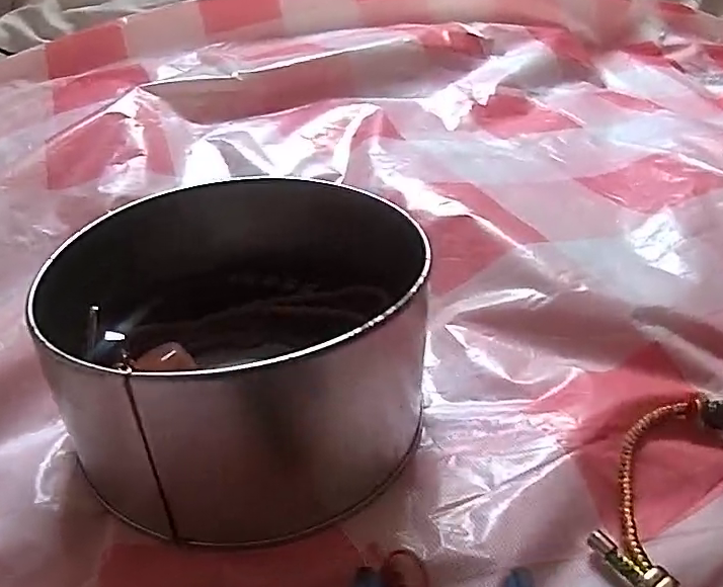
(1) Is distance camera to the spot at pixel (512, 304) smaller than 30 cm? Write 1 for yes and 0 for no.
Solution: 1
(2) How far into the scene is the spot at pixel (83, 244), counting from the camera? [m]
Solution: Around 0.161 m.
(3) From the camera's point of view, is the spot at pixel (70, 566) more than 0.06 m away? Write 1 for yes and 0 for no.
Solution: 1
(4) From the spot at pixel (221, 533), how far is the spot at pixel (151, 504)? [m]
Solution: My estimate is 0.017 m.
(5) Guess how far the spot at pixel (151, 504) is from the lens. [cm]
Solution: It's 12.9 cm away.
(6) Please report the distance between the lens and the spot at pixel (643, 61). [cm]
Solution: Estimated at 48.9 cm.
